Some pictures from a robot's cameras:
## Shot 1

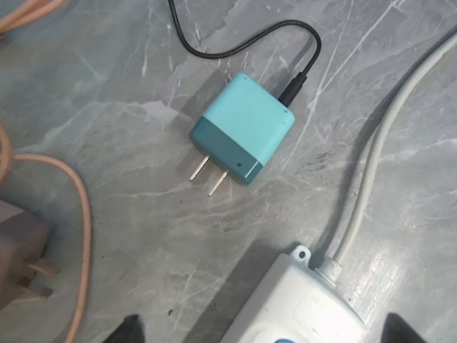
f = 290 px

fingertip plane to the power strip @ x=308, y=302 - 4 cm
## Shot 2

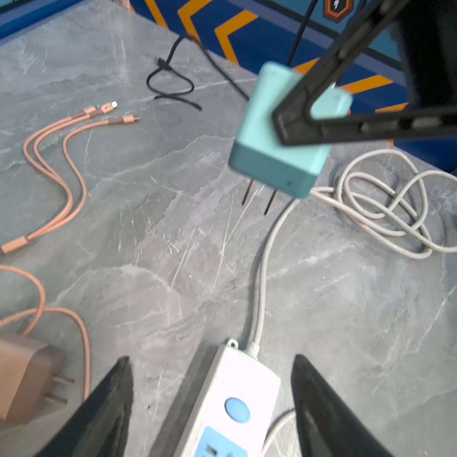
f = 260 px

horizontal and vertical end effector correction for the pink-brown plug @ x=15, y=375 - 13 cm left / 7 cm down
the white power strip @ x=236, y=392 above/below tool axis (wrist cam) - 11 cm down
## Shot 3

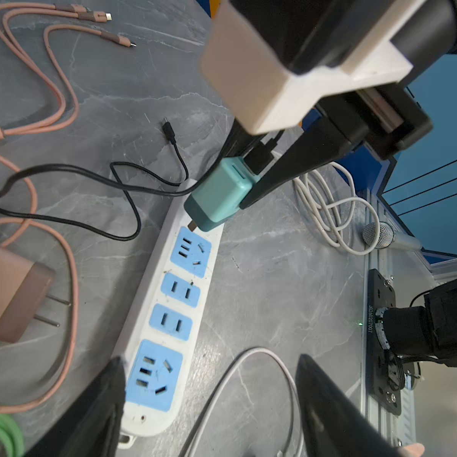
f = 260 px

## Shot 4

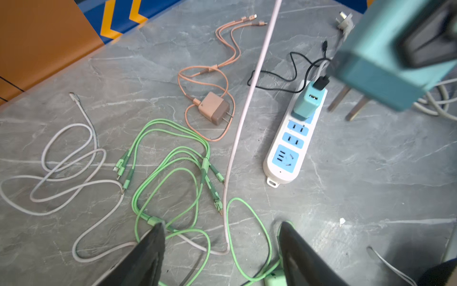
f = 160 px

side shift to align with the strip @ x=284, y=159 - 9 cm right
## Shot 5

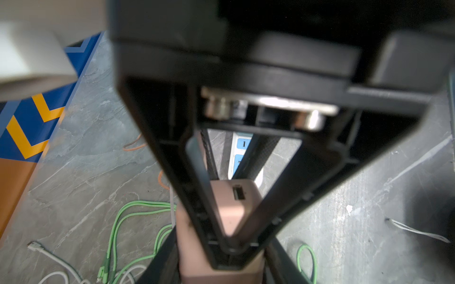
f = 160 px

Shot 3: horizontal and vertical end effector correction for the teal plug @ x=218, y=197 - 0 cm right / 3 cm up
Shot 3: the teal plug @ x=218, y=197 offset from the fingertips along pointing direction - 9 cm
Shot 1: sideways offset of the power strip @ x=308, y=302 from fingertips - 2 cm right
